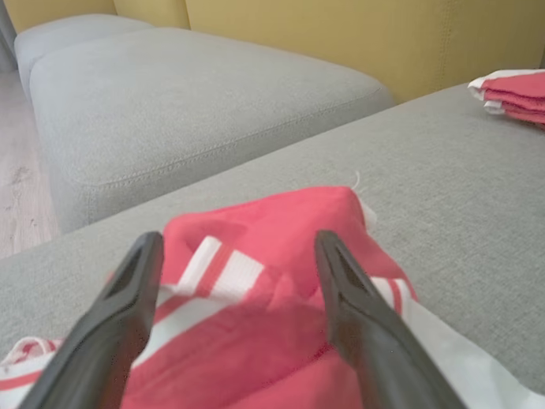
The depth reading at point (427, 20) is 629mm.
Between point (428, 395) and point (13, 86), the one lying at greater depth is point (13, 86).
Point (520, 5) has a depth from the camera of 643mm.
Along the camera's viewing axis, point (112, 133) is 533mm out.
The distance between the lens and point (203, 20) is 1324mm.
